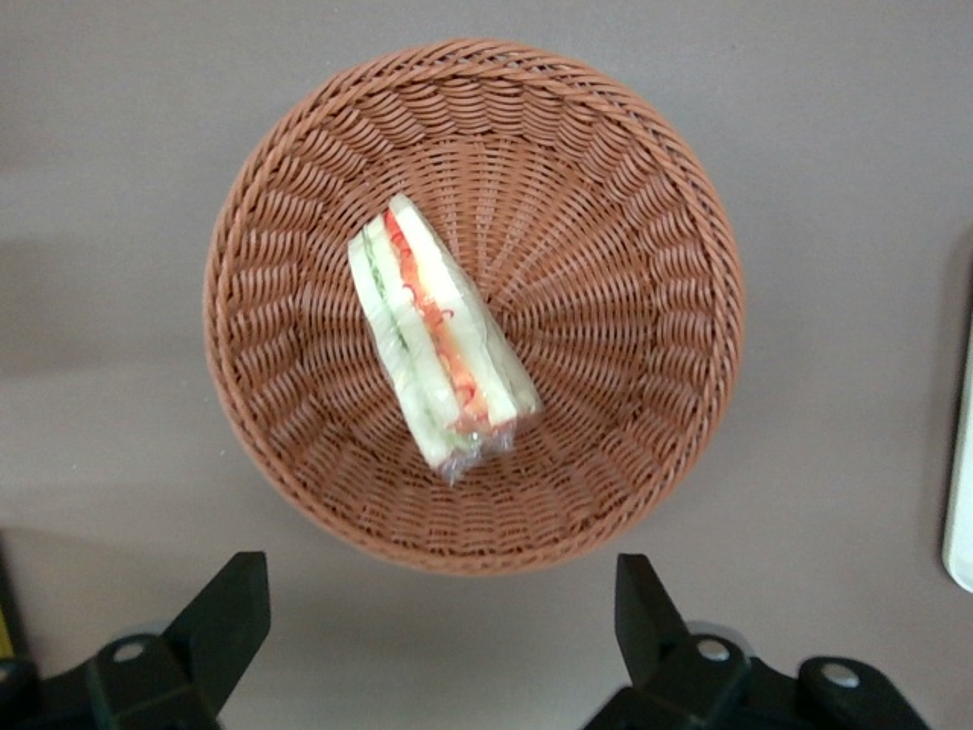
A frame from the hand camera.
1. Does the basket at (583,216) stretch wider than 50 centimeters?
No.
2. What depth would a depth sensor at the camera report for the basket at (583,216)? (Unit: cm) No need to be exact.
It's roughly 34 centimeters from the lens.
